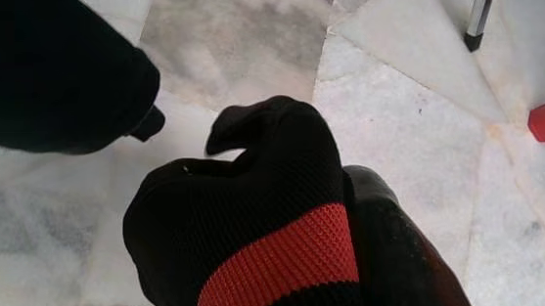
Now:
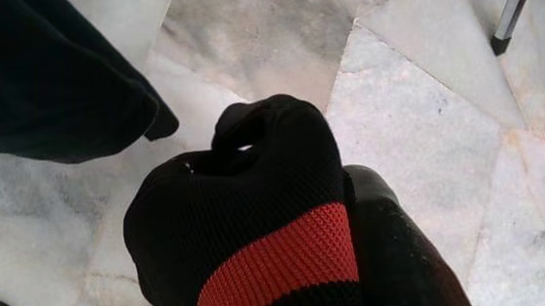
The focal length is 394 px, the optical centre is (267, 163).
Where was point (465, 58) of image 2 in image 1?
[440, 57]
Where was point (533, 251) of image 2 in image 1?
[526, 243]
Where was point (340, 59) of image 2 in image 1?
[316, 68]
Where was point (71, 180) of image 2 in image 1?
[57, 212]
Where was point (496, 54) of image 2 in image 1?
[471, 50]
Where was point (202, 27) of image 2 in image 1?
[176, 48]
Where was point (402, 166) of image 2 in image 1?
[388, 169]
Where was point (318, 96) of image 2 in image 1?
hidden
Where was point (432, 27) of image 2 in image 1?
[406, 29]
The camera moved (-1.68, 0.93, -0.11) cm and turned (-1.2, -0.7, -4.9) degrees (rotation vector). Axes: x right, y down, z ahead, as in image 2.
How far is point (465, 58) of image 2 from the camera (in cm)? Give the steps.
In image 1: (440, 57)
Lens distortion: small
With the camera's turn undone = (440, 57) rotated by (1.2, 0.7, 4.9) degrees = (456, 63)
Disparity in x = 456 - 465 = -9 px, too small to triangulate
Estimated depth ≈ 69.3 cm
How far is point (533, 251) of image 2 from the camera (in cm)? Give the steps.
In image 1: (526, 243)
Lens distortion: small
With the camera's turn undone = (526, 243) rotated by (1.2, 0.7, 4.9) degrees = (524, 257)
Disparity in x = 524 - 533 = -9 px, too small to triangulate
Estimated depth ≈ 67.8 cm
